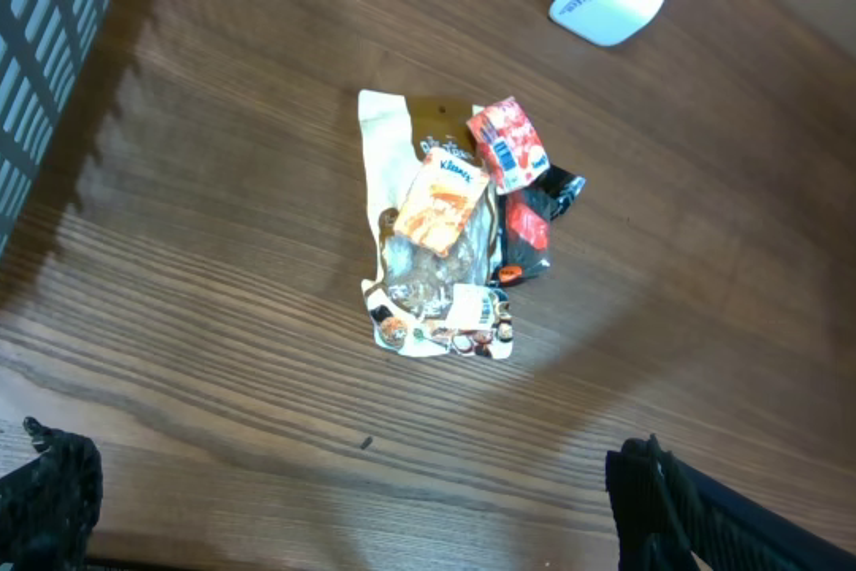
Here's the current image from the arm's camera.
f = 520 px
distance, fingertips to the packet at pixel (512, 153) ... 38.9 centimeters
